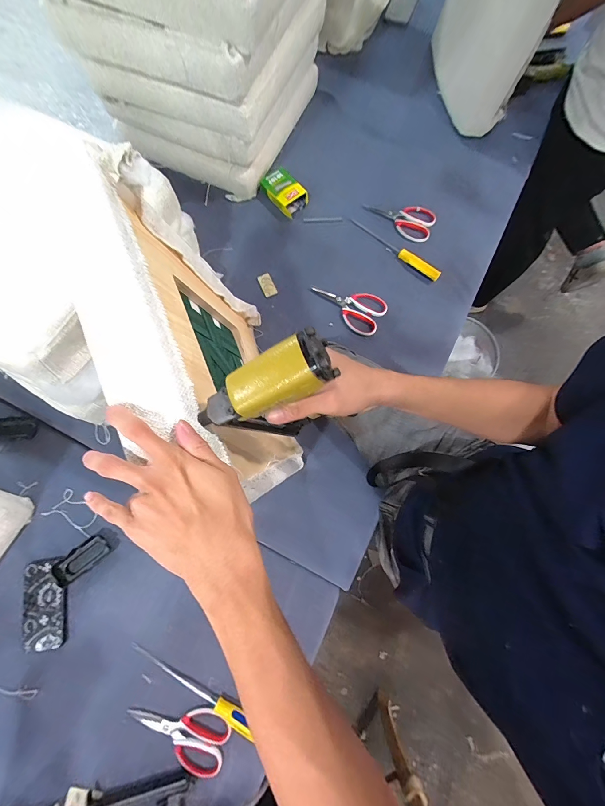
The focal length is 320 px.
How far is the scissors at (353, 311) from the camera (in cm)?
79.4
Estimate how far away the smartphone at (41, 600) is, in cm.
64.5
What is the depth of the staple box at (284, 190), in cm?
85.5
